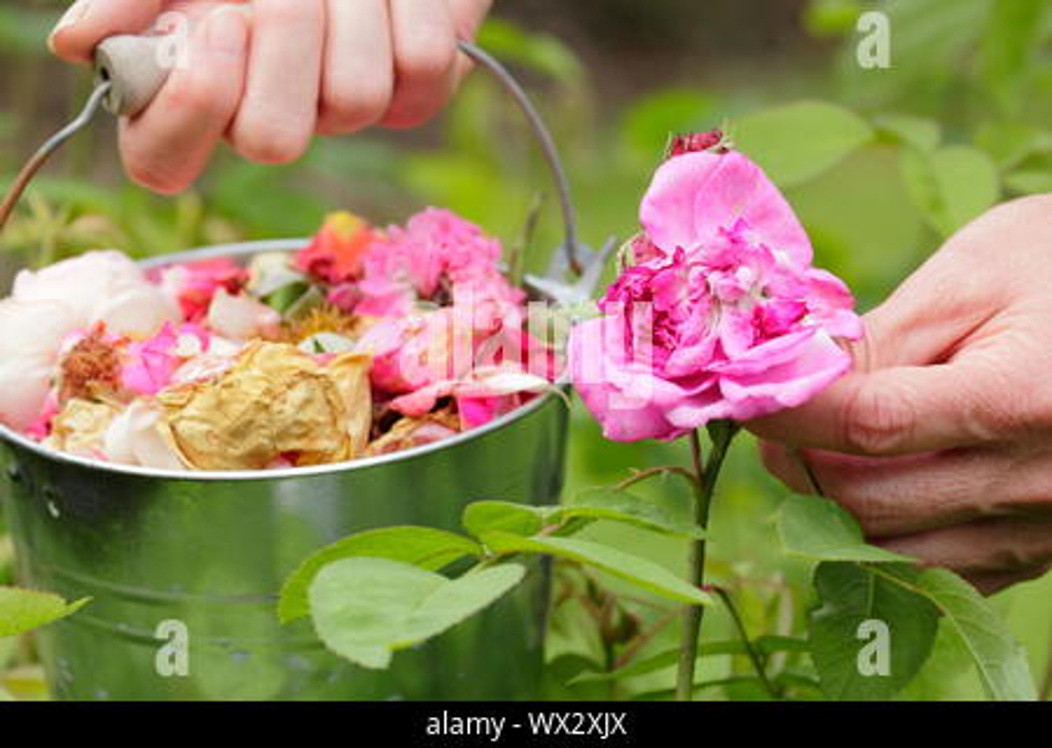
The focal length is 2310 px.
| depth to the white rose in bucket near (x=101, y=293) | 24.8 in. |
